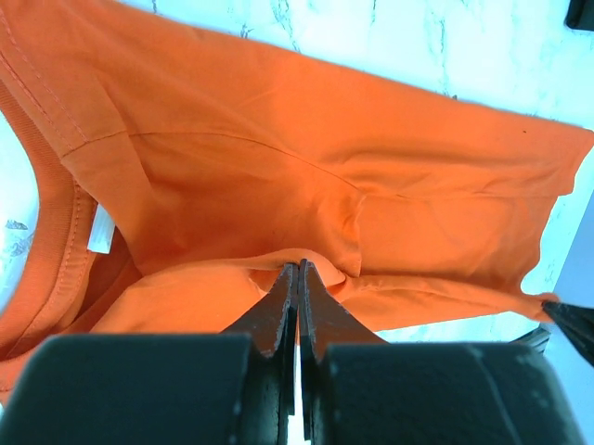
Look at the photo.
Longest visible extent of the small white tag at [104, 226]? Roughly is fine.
about 1 in
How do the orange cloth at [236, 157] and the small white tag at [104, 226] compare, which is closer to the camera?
the small white tag
